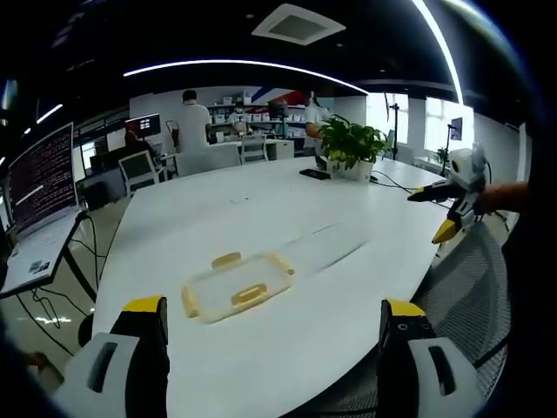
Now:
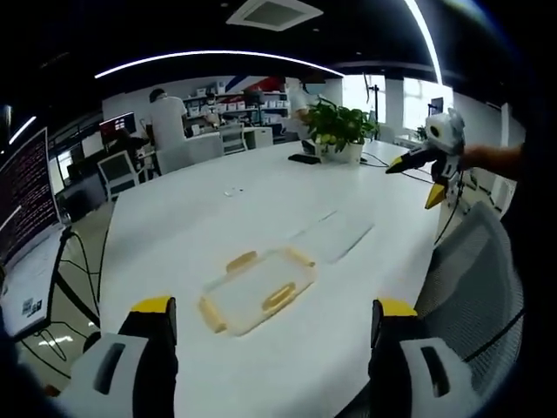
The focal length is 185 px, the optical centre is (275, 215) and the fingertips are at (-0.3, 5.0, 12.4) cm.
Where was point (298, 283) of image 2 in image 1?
[271, 286]
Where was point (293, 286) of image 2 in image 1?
[264, 287]
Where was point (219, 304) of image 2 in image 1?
[199, 294]
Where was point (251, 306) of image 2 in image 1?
[226, 300]
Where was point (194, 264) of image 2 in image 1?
[188, 258]
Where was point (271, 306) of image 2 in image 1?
[241, 301]
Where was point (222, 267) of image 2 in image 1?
[210, 264]
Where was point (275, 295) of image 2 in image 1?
[244, 292]
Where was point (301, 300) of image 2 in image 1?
[275, 300]
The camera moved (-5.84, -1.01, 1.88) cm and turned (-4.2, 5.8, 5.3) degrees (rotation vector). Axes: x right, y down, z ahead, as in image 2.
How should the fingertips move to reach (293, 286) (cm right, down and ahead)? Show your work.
Same point in image 1: (264, 287)
Lens distortion: small
Without the rotation = (264, 287) rotated by (4.2, -5.8, -5.3) degrees = (252, 274)
Disparity in x = 252 - 293 = -41 px
Pixels from centre = 252 - 275 = -23 px
Depth = (focal length * move right - pixels from centre * move ahead) / disparity = (185 * (-5.84) - (-23) * 1.88) / (-41) = (-1080.4 - (-43.24)) / (-41) = -1037.16 / (-41) = 25.3 cm
Right of the camera: about 2.7 cm
Down from the camera: about 10.3 cm
Offset = (right, down, depth) - fingertips = (2.7, 10.3, 25.3) - (-0.3, 5.0, 12.4) = (3.0, 5.3, 12.9) cm
Would the fingertips close on that exact spot? no
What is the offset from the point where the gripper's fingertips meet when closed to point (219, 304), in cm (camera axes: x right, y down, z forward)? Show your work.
Same point in image 1: (199, 294)
Lens distortion: too large to triangulate
Estimated depth: about 25.7 cm
Right of the camera: about -8.7 cm
Down from the camera: about 13.9 cm
Offset = (right, down, depth) - fingertips = (-8.7, 13.9, 25.7) - (-0.3, 5.0, 12.4) = (-8.4, 8.9, 13.3) cm
Would the fingertips close on that exact spot? no
